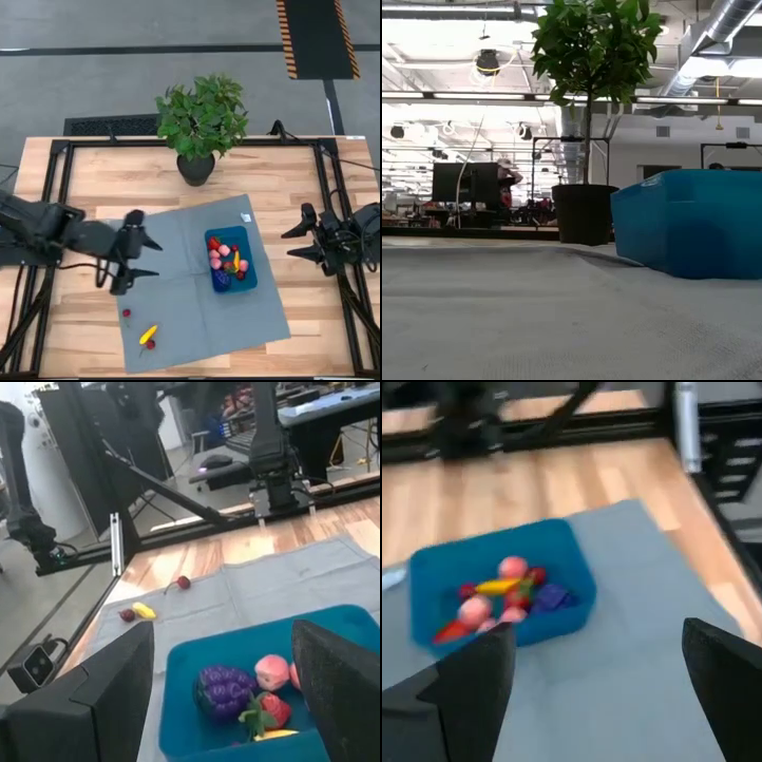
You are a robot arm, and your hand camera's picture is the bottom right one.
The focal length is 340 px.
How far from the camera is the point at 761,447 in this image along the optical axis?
689 mm

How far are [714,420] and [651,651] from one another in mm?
485

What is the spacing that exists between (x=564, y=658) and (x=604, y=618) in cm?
6.8

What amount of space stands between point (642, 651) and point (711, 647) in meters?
0.30

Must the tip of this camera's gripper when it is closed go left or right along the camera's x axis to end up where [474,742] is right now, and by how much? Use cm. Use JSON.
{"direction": "left", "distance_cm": 2.9}

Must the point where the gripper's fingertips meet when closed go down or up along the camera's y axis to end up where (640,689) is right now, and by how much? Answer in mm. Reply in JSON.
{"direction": "down", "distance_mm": 103}

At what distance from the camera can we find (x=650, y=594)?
429mm

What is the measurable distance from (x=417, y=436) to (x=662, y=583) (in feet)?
1.68

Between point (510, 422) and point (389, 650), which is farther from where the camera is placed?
point (510, 422)

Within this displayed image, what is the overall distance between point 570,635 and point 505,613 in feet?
0.26

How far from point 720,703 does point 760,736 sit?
0.01 meters

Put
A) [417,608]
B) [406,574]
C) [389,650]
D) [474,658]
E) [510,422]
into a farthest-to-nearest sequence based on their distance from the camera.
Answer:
[510,422]
[406,574]
[389,650]
[417,608]
[474,658]

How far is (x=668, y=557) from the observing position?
46.5 cm

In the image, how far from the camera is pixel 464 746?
68 mm

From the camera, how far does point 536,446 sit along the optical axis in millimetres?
617

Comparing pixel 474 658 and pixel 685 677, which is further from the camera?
pixel 685 677

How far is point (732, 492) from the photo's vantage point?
75.8 centimetres

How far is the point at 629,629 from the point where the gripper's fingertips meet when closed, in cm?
29.8

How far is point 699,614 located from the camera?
411mm

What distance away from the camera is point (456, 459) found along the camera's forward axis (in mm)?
601

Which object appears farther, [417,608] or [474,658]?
[417,608]

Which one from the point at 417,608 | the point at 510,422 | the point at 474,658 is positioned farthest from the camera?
the point at 510,422

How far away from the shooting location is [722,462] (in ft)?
2.29

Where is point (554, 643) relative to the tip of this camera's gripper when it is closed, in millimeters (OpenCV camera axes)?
(-28, 61, 277)

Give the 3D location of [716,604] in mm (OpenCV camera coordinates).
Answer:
(176, 40, 421)

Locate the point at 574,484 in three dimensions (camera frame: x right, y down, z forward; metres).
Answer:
(0.004, -0.142, 0.560)

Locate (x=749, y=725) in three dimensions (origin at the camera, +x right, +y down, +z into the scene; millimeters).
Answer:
(38, 33, 74)
